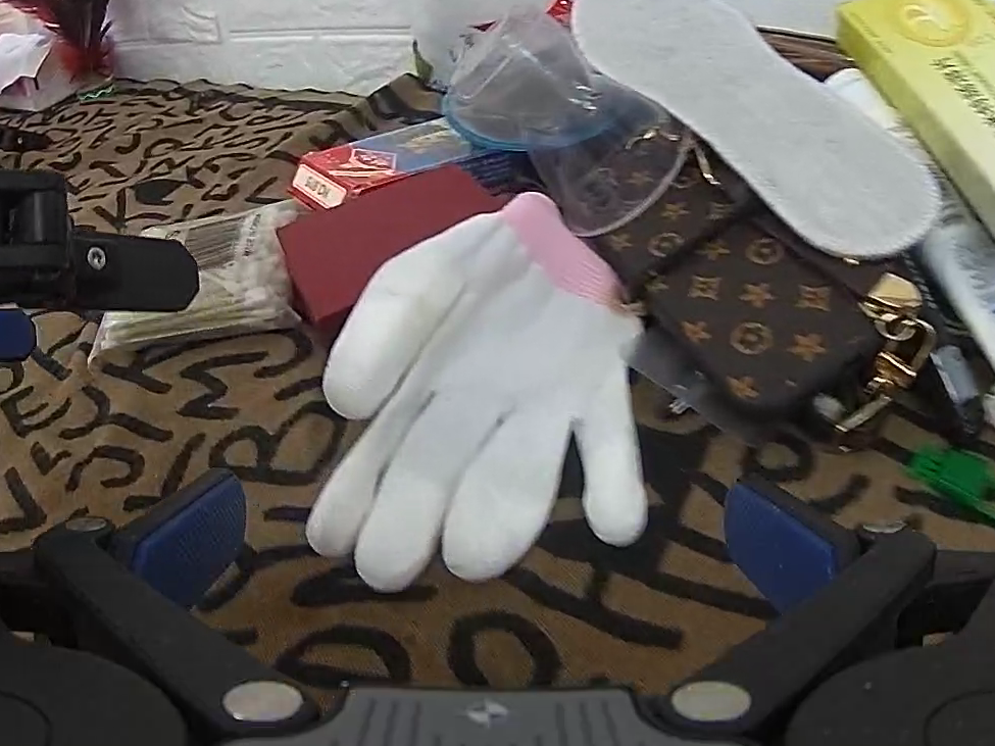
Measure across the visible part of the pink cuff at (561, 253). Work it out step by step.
True size: about 4.8 cm
Endpoints: (515, 198), (605, 305)
Size in the image = sqrt((605 - 515)^2 + (305 - 198)^2) = 140 px
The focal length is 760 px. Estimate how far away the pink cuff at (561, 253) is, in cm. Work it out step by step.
Depth = focal length * true size / size in the image = 760 * 4.8 / 140 = 26.1 cm
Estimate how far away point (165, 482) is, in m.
0.23
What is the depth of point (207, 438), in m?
0.25
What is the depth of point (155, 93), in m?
0.60
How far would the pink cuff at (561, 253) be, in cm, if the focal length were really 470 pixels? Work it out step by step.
Depth = focal length * true size / size in the image = 470 * 4.8 / 140 = 16.1 cm
